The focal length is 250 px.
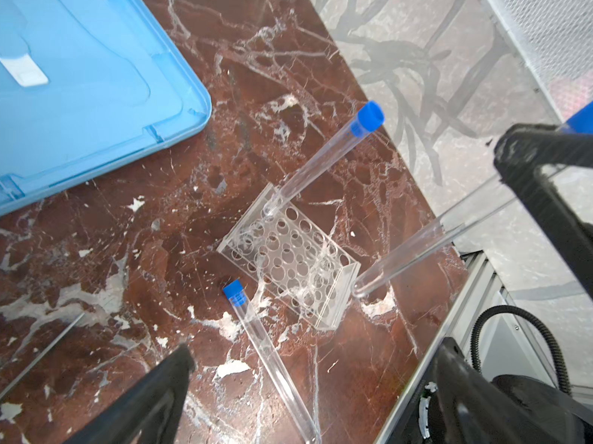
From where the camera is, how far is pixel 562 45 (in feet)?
0.931

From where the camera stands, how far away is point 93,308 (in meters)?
0.196

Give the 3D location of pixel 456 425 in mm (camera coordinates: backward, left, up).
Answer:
(-79, -52, -62)

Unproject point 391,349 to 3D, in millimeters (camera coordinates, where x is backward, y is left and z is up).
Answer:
(-307, -119, -149)

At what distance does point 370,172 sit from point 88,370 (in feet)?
1.241

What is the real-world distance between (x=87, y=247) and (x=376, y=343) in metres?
0.300

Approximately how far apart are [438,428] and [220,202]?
1.083 ft

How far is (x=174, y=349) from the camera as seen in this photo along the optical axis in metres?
0.209

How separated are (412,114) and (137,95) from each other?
453 mm

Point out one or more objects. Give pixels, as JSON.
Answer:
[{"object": "blue-capped test tube", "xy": [420, 247]}, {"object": "clear honeycomb tube rack", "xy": [288, 259]}]

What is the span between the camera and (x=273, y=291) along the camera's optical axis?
0.852 ft

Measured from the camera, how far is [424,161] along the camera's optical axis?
0.499 metres

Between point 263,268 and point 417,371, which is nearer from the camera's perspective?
point 263,268

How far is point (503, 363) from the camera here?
395 mm

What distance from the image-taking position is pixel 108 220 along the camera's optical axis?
0.712 ft

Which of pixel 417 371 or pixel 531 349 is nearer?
pixel 417 371

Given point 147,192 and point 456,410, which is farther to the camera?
point 147,192

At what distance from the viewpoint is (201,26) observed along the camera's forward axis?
0.327 meters
